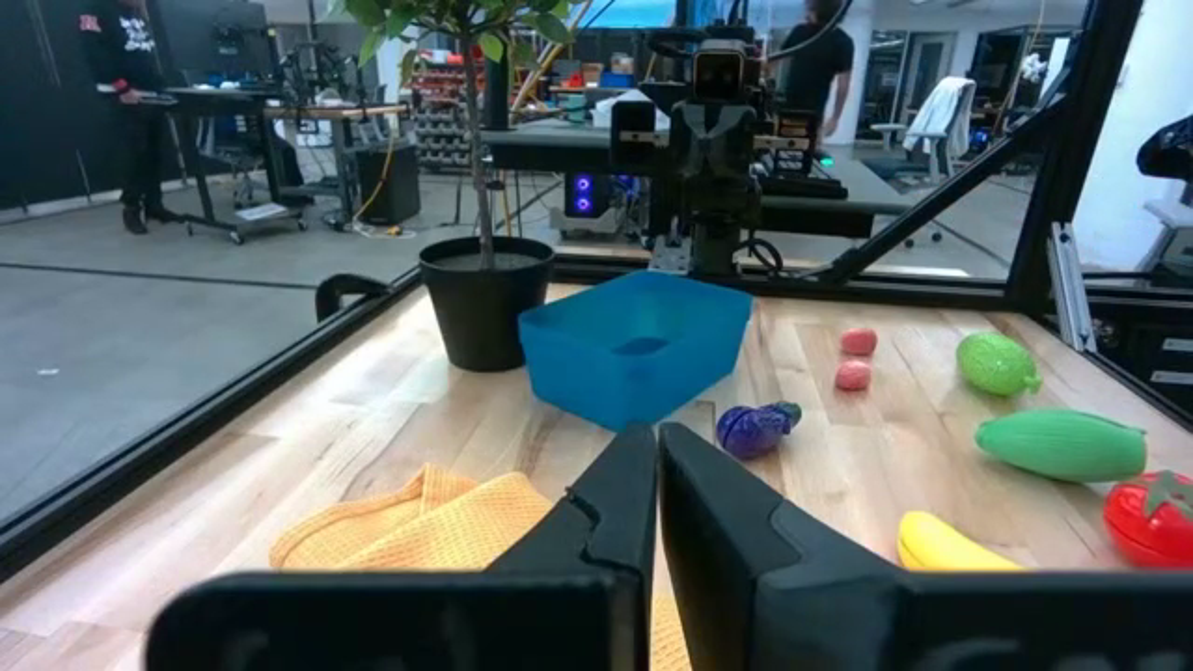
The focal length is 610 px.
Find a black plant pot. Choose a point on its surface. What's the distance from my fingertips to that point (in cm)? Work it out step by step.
Where the fingertips would meet: pixel (657, 446), depth: about 11.0 cm
Black plant pot: pixel (481, 299), depth: about 53.5 cm
Forward = object depth - fingertip depth = 53.5 - 11.0 = 42.5 cm
Right of the fingertips: about -11.6 cm
Down from the fingertips: about -5.6 cm
Total distance = sqrt(forward^2 + right^2 + down^2) = sqrt(42.5^2 + (-11.6)^2 + (-5.6)^2) = 44.4 cm
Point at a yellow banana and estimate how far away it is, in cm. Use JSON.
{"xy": [934, 547], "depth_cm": 31.5}
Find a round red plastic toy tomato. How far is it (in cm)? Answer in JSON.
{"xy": [1149, 502], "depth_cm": 34.0}
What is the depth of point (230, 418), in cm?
46.8
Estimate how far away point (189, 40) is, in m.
3.997
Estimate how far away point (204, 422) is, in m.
0.440
